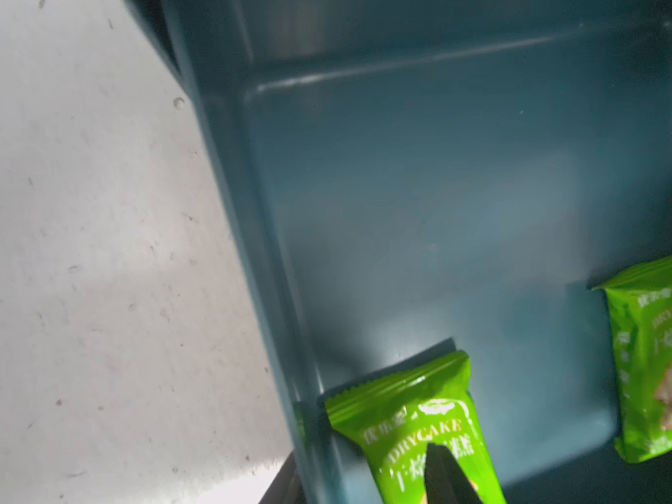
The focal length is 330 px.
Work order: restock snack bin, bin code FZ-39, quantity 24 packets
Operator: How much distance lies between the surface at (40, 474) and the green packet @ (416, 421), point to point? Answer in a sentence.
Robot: The green packet @ (416, 421) lies at a distance from the surface at (40, 474) of about 12.7 centimeters.
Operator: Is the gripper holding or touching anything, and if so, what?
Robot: Nothing clearly held; its tips are over a packet
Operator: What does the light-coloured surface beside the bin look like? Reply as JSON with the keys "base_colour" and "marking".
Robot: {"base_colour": "off-white", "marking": "small scattered dark specks and scuffs"}
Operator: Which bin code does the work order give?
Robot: FZ-39
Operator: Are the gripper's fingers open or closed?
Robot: The gripper is open, with a gap between its two dark fingertips.
